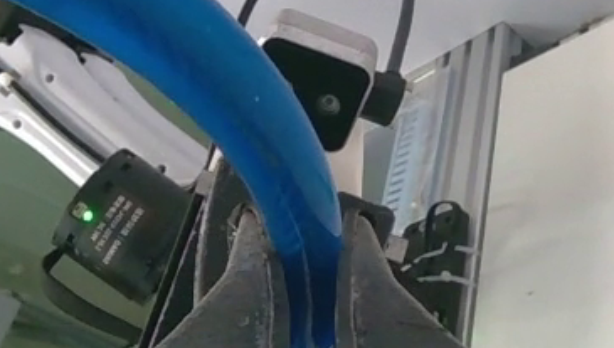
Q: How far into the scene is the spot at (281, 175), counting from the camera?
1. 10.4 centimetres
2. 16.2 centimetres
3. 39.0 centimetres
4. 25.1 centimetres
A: 1
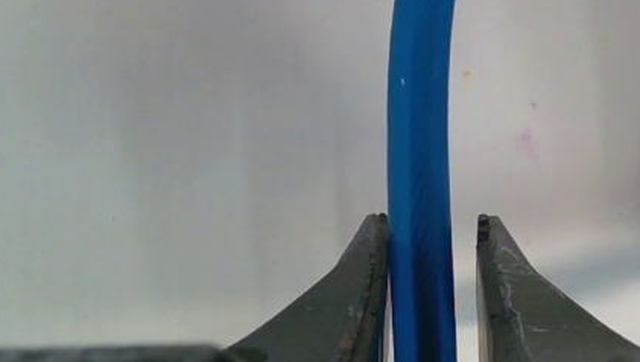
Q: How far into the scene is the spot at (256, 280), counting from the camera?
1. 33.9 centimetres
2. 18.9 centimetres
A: 2
